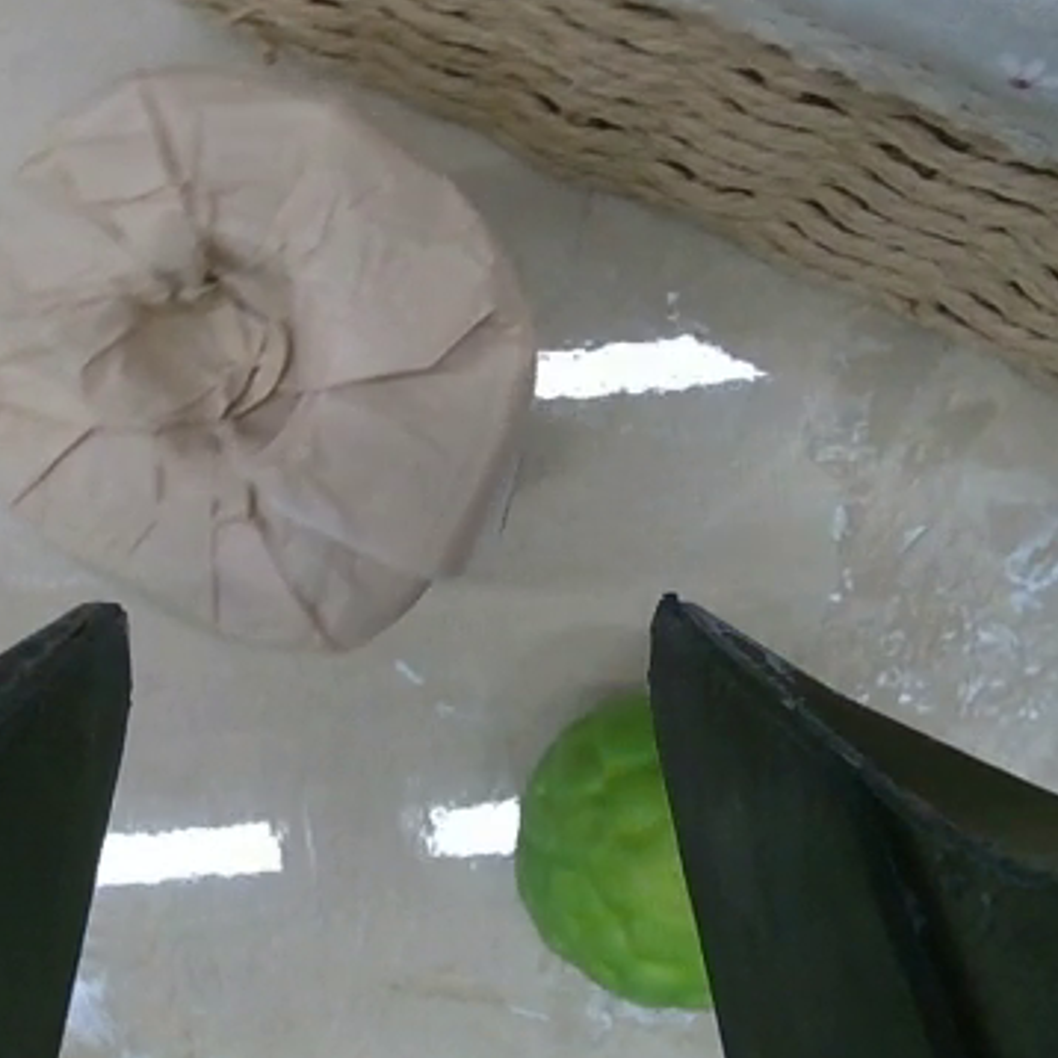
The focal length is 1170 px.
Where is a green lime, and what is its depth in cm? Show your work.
Position in the image: (598, 861)
Endpoints: (569, 728), (627, 997)
Apparent size = √((627 - 569)² + (997 - 728)²) = 275 px
Actual size ≈ 6.0 cm
Distance from the camera = focal length × actual size / apparent size = 1170 × 6.0 / 275 = 25.5 cm
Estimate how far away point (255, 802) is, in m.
0.32
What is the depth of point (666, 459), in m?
0.31
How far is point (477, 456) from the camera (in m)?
0.20
